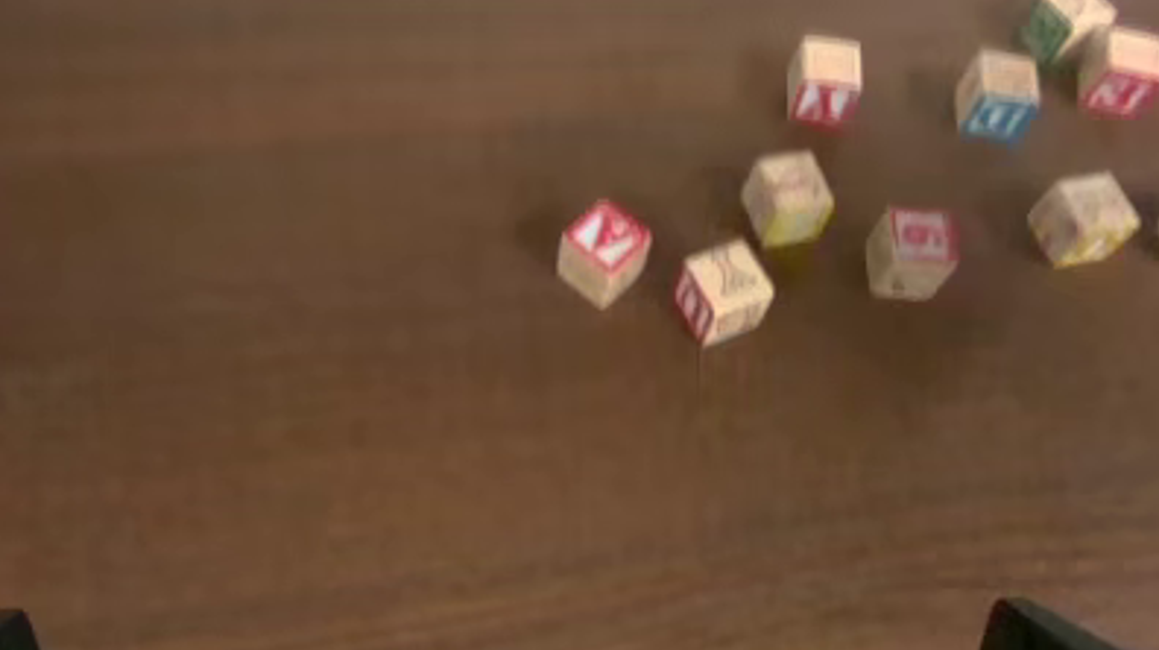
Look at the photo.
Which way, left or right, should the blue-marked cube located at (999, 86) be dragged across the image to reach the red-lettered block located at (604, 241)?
left
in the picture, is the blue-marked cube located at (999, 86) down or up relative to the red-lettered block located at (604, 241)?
up
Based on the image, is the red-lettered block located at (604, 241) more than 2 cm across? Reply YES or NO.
YES
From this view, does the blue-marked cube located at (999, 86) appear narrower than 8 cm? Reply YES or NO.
YES
